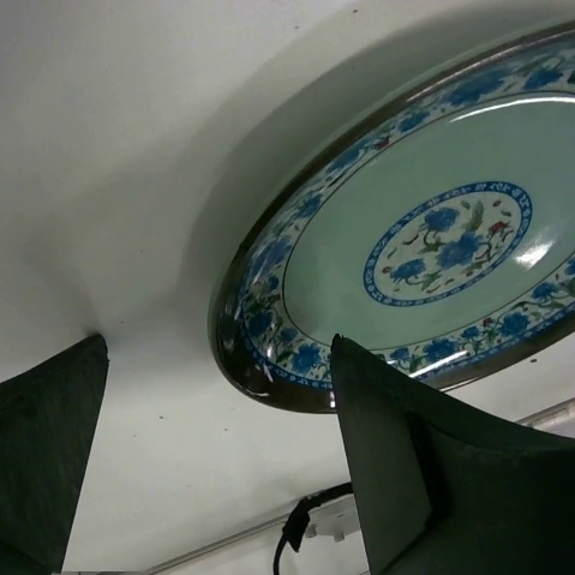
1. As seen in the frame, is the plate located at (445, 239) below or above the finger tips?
The plate located at (445, 239) appears above the finger tips in the frame.
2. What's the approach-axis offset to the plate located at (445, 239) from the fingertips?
2.0 centimeters ahead.
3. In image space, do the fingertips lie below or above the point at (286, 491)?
The fingertips appear above the point at (286, 491) in the photo.
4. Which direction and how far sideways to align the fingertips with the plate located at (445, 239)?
Probably 7.0 centimeters right.
